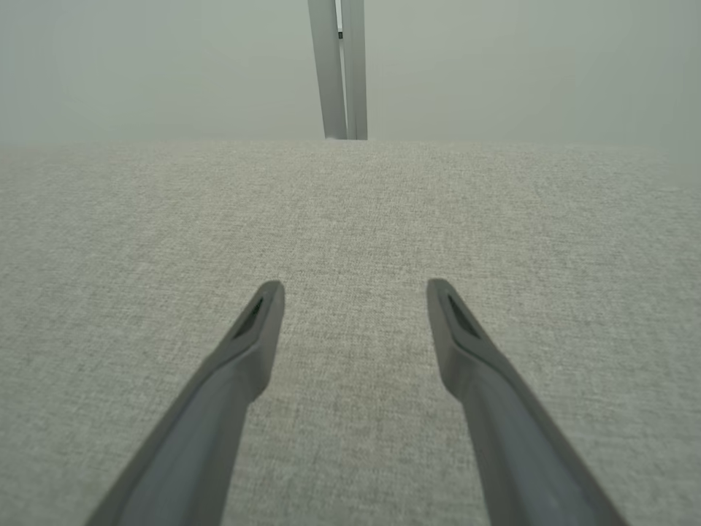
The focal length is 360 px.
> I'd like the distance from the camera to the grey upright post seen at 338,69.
53.9 cm
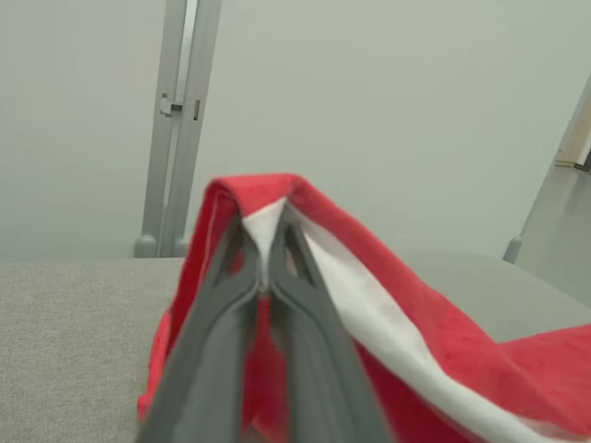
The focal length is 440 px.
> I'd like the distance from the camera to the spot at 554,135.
113.7 cm
